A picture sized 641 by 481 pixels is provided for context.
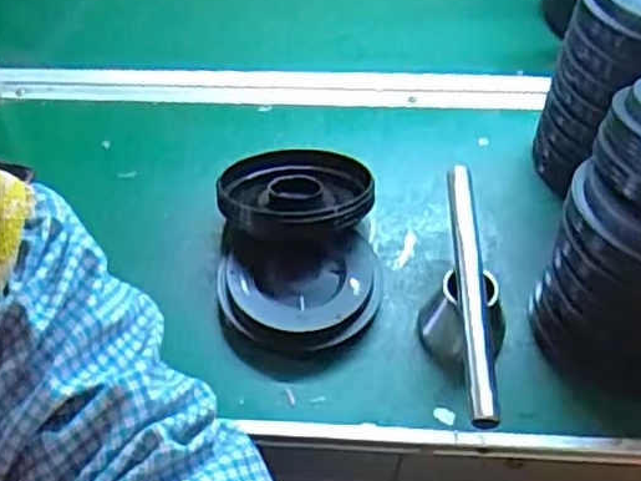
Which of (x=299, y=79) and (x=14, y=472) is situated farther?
(x=299, y=79)

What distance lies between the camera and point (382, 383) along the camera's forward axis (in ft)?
1.790

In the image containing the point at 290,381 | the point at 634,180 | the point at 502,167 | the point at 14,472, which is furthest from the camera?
the point at 502,167

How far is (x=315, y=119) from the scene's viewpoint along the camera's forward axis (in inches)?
27.94

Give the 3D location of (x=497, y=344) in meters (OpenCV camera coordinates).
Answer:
(0.128, 0.076, 0.567)

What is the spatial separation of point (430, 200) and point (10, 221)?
38.8cm

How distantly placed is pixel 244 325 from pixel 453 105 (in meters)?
0.321

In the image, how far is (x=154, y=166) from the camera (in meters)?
0.668

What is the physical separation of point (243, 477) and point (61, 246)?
0.129 meters

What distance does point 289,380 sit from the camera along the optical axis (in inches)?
21.46

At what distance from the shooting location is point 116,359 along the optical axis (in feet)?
1.102

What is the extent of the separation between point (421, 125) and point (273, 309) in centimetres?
25.5

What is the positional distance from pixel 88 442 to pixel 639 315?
1.214 feet

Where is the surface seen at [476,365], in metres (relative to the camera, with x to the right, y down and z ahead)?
(0.095, 0.076, 0.475)

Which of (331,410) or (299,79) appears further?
(299,79)

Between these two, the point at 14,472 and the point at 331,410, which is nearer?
the point at 14,472

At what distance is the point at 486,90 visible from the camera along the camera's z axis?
0.743 metres

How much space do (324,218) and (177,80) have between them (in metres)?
0.267

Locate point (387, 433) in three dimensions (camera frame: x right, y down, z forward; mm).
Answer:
(45, 130, 521)

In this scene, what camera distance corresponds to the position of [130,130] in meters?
0.692

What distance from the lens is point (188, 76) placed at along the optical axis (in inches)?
29.23

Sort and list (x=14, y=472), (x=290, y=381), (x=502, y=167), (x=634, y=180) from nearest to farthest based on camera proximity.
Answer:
(x=14, y=472) → (x=634, y=180) → (x=290, y=381) → (x=502, y=167)

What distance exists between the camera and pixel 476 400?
0.467 m
